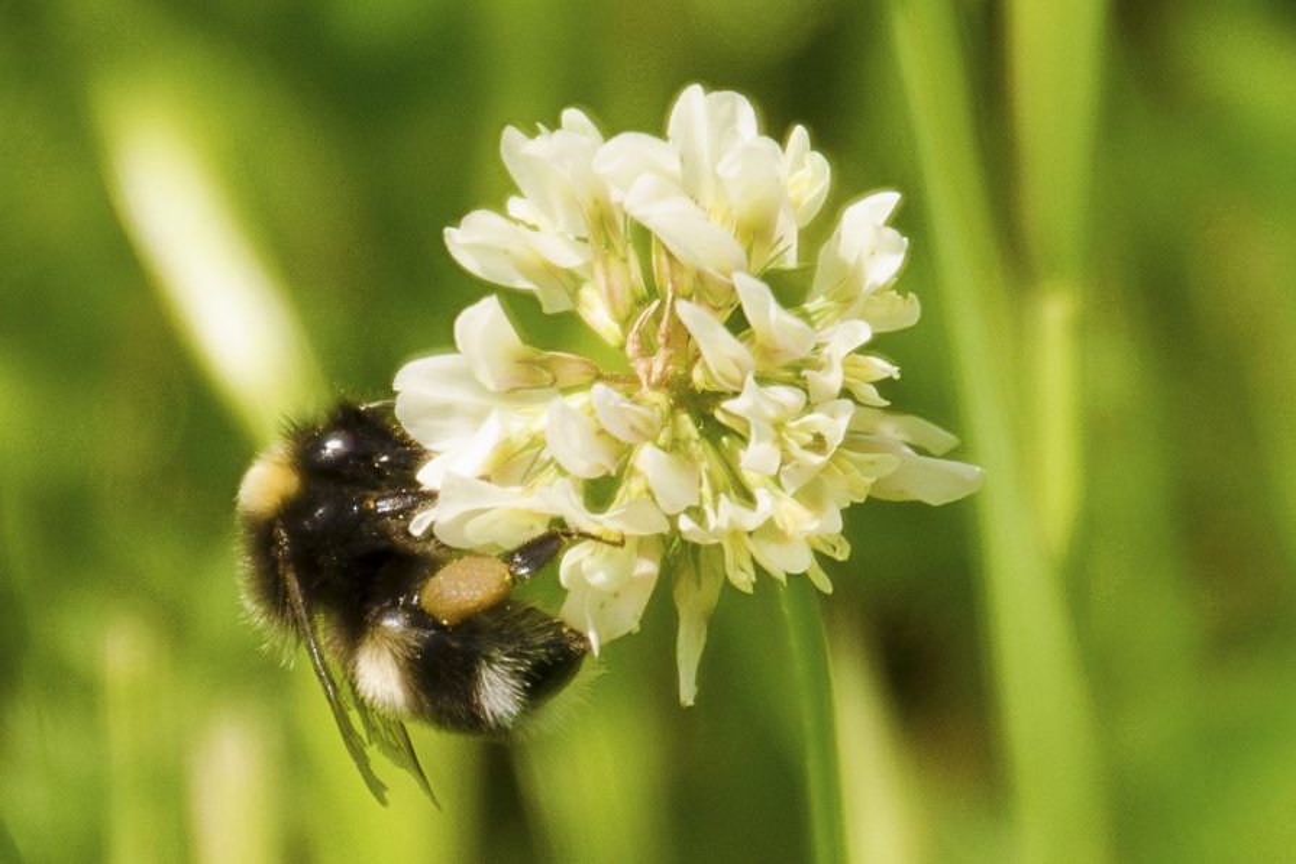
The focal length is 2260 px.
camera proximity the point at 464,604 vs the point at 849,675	The point at 464,604
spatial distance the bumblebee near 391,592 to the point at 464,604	0.3 centimetres
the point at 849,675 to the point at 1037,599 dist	3.1 centimetres
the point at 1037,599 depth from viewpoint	6.7 centimetres
